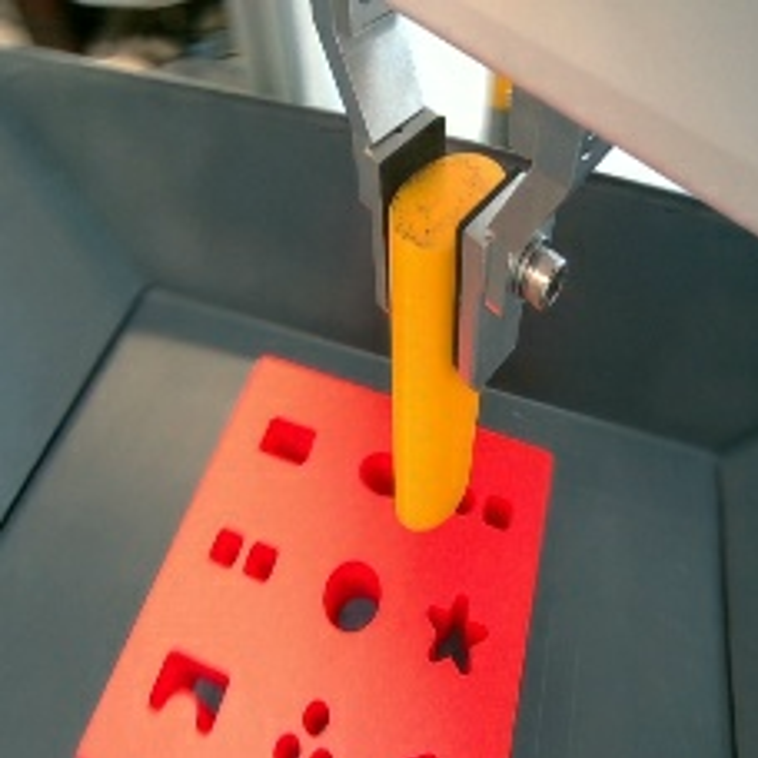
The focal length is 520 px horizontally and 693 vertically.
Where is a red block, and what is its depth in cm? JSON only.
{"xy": [304, 666], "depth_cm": 30.2}
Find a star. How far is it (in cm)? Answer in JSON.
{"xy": [457, 636], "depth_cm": 34.0}
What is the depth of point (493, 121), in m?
0.399
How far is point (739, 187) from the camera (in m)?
0.064
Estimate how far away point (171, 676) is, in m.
0.308
